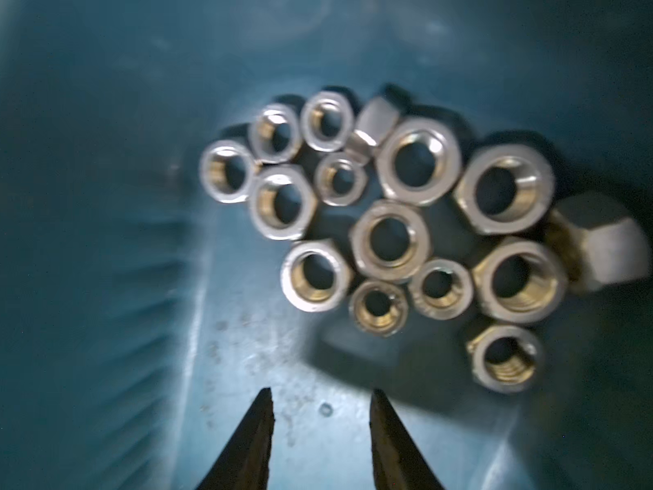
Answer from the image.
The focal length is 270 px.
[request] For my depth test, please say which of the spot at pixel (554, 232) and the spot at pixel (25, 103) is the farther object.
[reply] spot at pixel (554, 232)
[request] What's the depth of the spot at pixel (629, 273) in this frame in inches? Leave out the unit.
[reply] 2.8
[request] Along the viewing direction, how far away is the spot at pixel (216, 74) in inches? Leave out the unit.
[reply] 3.2
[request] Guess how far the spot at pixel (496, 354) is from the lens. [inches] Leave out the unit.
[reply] 4.0
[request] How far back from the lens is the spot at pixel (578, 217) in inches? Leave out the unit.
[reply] 3.1
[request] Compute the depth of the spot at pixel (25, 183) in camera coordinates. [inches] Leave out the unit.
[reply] 2.6
